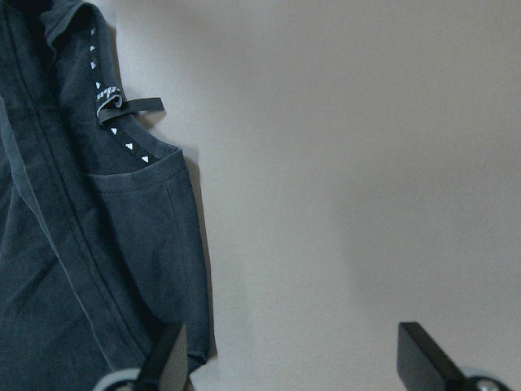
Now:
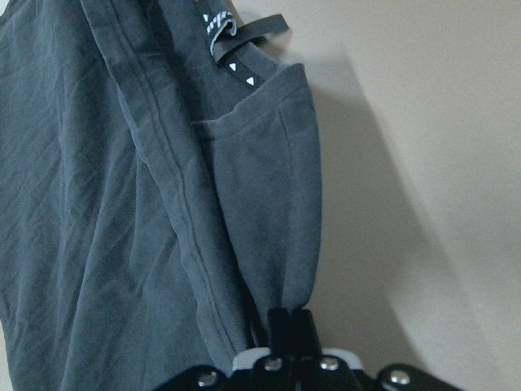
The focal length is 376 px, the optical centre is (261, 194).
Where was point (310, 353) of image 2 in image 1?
on the gripper
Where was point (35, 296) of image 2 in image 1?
out of view
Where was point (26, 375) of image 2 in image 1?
out of view
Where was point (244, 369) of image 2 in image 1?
on the gripper
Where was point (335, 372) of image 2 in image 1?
on the gripper
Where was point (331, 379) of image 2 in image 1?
on the gripper
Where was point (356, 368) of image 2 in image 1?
on the gripper
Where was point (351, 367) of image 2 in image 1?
on the gripper
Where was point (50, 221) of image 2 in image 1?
out of view
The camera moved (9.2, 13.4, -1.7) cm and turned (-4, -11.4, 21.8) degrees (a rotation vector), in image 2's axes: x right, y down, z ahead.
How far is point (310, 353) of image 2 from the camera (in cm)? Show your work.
In image 1: it moves with the camera, so can't triangulate
Depth by eye ≈ 12.1 cm
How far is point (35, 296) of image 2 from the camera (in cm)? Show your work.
In image 1: out of view, so can't triangulate
Depth by eye ≈ 27.1 cm
